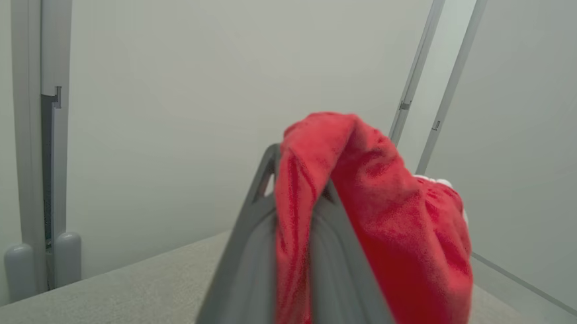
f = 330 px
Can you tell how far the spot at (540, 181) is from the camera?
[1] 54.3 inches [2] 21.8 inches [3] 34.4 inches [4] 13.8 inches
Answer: [3]
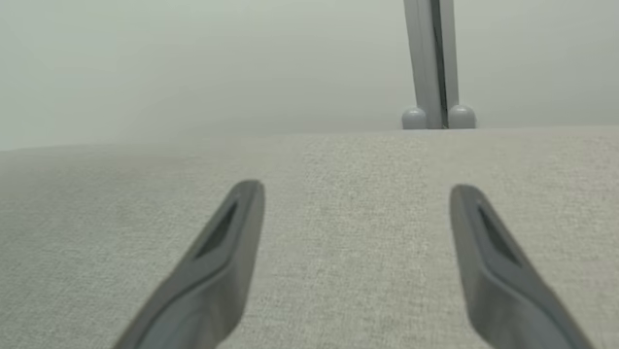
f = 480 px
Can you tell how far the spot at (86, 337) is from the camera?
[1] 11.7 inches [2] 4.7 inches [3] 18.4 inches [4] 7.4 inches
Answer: [1]
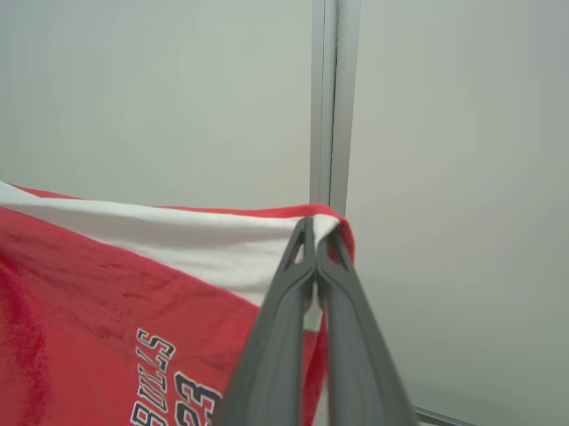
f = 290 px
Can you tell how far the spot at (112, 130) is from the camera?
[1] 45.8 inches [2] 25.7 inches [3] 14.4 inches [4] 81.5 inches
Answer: [2]
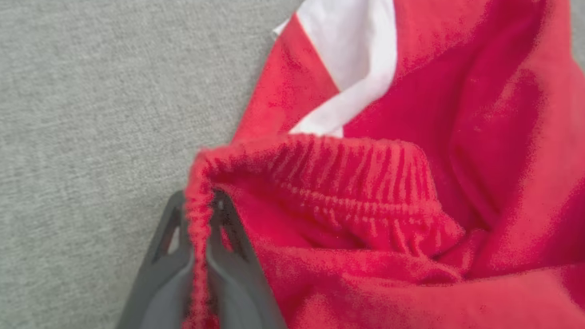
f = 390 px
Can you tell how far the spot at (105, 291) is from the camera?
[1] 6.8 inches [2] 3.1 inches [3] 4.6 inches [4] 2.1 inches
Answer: [3]
